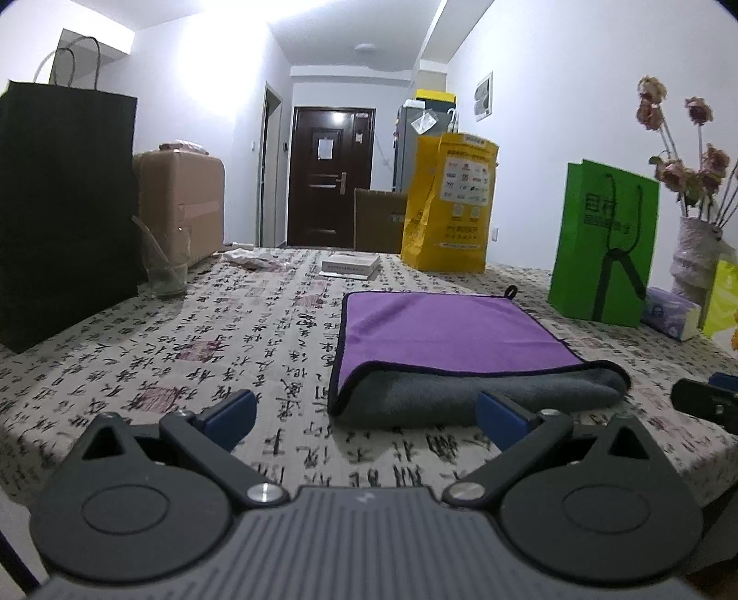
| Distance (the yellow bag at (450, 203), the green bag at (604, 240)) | 331 mm |
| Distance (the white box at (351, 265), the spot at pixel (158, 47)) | 3543 mm |
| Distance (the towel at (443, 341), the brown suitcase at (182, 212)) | 492 mm |
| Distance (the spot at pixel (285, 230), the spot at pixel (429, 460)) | 5025 mm |
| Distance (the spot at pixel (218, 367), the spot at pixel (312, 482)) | 169 mm |
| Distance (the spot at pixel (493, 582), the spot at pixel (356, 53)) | 4775 mm |
